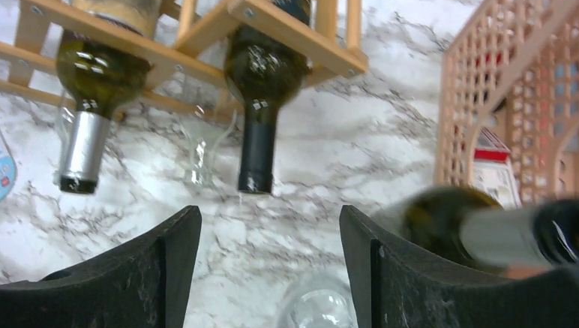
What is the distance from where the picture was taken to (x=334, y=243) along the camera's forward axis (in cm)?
39.8

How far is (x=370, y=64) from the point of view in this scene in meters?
0.451

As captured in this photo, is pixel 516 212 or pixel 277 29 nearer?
pixel 516 212

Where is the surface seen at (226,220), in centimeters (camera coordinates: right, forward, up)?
(-8.1, 41.1, -7.2)

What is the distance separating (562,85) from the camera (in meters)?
0.337

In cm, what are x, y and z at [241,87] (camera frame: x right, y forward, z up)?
(-4.1, 27.7, 6.5)

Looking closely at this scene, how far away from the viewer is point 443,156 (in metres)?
0.397

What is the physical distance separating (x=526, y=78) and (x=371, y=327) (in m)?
0.416

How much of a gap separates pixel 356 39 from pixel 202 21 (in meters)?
0.127

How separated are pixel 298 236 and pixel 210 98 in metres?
0.205

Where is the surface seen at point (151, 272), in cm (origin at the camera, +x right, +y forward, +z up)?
(-3.9, 9.1, -3.1)

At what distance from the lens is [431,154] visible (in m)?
0.417

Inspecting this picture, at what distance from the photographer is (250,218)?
1.346 ft

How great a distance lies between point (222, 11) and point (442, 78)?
0.331m

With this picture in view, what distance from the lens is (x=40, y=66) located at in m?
0.302

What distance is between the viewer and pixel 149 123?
17.63 inches

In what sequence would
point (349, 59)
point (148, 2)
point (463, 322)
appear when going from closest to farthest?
1. point (463, 322)
2. point (349, 59)
3. point (148, 2)

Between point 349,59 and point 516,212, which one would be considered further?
point 349,59

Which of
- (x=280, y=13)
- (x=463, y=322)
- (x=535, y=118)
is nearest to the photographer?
(x=463, y=322)

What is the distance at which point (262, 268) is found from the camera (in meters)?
0.395

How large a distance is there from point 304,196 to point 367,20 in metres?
0.267

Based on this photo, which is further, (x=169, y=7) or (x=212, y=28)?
(x=169, y=7)

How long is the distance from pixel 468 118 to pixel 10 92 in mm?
517
